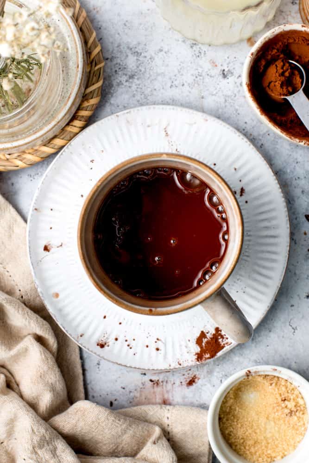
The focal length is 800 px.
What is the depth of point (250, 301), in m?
0.51
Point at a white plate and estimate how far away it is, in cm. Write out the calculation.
Location: (72, 197)
Opposite edges: (57, 321), (250, 145)
Size in pixels = √((250 − 57)² + (321 − 145)²) = 261 px
Real size ≈ 16.6 cm
Depth = focal length × real size ÷ size in pixels = 800 × 16.6 ÷ 261 = 50.9 cm
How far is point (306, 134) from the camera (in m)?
0.52
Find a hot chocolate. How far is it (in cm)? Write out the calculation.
Location: (160, 233)
Opposite edges: (97, 258), (224, 208)
Size in pixels = √((224 − 97)² + (258 − 208)²) = 136 px
Real size ≈ 8.2 cm
Depth = focal length × real size ÷ size in pixels = 800 × 8.2 ÷ 136 = 48.2 cm
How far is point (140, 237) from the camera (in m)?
0.48
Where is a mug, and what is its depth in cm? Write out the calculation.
Location: (201, 293)
Opposite edges: (105, 175), (249, 337)
Size in pixels = √((249 − 105)² + (337 − 175)²) = 217 px
Real size ≈ 12.5 cm
Depth = focal length × real size ÷ size in pixels = 800 × 12.5 ÷ 217 = 46.1 cm
